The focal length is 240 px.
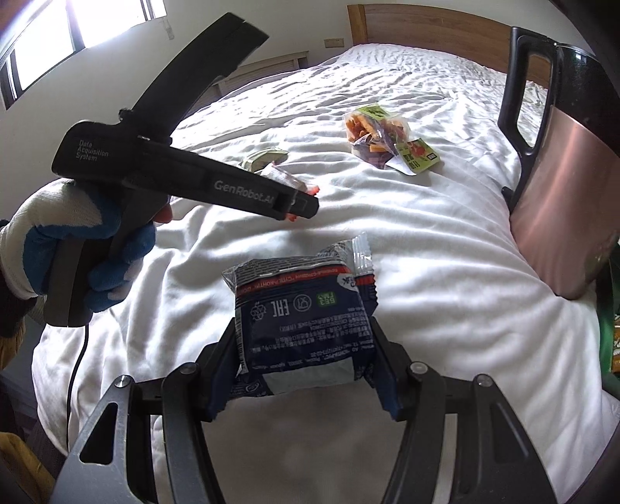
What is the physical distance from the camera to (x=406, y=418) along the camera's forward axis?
0.06 m

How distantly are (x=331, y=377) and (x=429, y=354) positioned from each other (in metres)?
0.08

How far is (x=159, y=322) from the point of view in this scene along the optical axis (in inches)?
6.93

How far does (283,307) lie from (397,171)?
21.5 cm

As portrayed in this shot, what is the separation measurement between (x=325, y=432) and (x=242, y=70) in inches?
68.07

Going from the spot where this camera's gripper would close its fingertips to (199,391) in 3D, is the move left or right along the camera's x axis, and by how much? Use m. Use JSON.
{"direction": "left", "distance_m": 0.036}

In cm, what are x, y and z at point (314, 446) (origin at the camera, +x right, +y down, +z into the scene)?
(0.7, 10.7, 10.5)

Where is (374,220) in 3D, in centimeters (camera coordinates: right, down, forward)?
(6.4, -3.4, 20.1)

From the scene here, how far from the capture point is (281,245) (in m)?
0.20

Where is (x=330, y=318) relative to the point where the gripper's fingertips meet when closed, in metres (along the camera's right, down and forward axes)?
(0.010, -0.013, -0.034)

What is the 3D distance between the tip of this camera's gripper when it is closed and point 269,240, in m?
0.10

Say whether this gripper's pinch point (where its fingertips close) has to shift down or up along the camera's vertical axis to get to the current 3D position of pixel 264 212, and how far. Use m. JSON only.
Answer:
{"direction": "up", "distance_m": 0.060}

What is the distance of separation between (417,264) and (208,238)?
0.595 ft

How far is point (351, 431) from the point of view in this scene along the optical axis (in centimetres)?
10.8

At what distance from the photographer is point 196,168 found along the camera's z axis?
0.09 metres

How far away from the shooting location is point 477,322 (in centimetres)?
12.6

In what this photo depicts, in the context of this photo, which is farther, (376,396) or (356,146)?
(356,146)

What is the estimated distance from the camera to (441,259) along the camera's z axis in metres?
0.16

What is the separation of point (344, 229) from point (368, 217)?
2.7cm

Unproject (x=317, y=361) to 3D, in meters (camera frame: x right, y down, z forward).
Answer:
(0.006, 0.040, 0.088)

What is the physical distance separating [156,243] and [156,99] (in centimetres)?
20.4

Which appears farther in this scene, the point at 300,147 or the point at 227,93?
the point at 227,93

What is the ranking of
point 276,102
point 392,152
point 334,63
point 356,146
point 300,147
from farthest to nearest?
point 334,63, point 276,102, point 300,147, point 356,146, point 392,152

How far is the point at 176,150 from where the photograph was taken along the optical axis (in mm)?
78

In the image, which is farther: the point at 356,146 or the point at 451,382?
the point at 356,146

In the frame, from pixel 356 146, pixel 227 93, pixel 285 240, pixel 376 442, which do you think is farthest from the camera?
pixel 227 93

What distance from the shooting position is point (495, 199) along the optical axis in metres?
0.21
